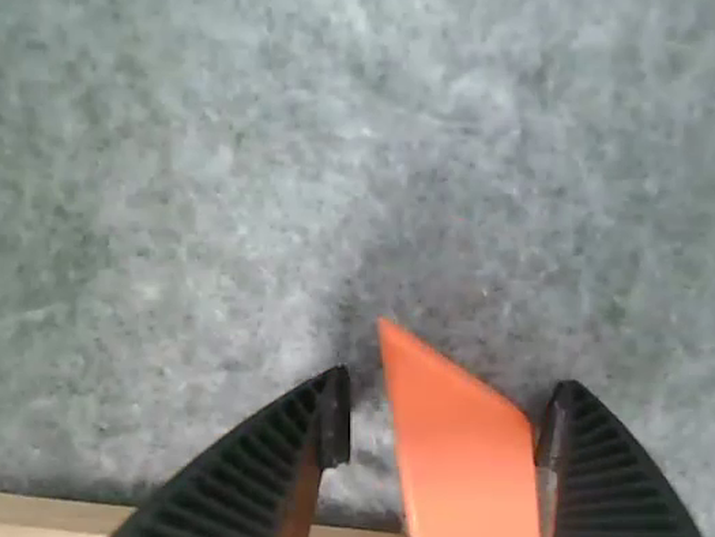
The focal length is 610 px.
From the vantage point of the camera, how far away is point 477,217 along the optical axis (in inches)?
4.20

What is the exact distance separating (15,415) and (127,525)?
5.9 cm

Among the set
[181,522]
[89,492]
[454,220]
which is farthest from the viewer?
[89,492]

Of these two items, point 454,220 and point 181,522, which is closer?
point 181,522

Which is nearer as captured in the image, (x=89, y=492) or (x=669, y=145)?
(x=669, y=145)

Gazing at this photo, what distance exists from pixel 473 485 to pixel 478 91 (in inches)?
2.90

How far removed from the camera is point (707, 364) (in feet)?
0.364

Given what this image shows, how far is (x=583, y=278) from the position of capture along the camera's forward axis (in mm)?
108

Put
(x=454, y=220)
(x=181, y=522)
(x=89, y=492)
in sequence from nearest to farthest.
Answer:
(x=181, y=522) → (x=454, y=220) → (x=89, y=492)

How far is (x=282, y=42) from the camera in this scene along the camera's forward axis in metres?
0.102

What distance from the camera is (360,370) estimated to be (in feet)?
0.386

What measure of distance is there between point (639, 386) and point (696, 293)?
0.067ft

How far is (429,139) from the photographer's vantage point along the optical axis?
10.4cm

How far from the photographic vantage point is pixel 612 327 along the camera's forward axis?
0.363 feet

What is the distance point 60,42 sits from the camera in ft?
0.346

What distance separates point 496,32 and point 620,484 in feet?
0.238

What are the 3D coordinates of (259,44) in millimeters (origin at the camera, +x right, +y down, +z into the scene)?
(-16, -36, 102)

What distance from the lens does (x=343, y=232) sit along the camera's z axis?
11.0 centimetres

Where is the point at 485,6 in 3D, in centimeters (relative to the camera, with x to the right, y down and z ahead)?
(2.0, -4.1, 9.7)

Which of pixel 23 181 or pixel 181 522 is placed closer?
pixel 181 522

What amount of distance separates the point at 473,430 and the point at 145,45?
8.8 cm

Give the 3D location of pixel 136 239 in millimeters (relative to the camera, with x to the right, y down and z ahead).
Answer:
(-40, -5, 114)
